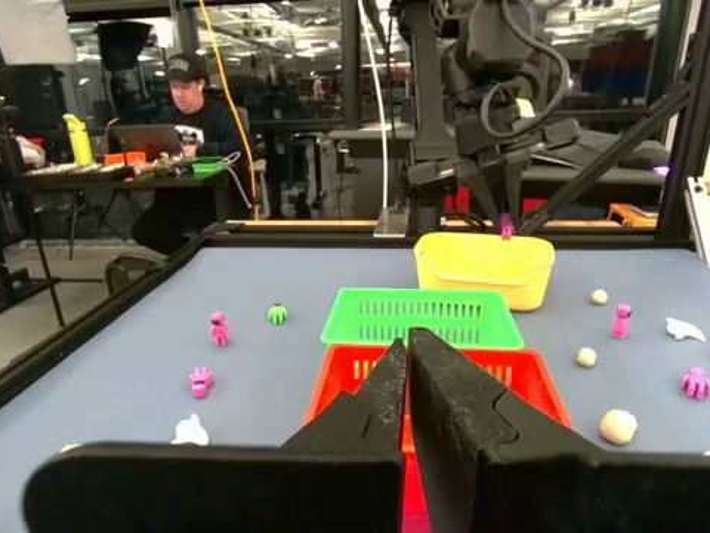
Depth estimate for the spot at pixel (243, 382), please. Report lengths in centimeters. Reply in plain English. About 42 centimetres.
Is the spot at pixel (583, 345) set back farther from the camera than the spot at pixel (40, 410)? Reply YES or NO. YES
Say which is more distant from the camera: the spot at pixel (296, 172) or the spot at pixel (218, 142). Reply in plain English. Looks like the spot at pixel (296, 172).
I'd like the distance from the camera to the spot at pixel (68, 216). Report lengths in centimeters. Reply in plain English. Roughly 356 centimetres from the viewpoint.
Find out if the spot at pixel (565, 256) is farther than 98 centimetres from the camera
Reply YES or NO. NO
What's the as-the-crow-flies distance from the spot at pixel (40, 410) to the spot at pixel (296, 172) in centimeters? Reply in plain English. approx 316 centimetres
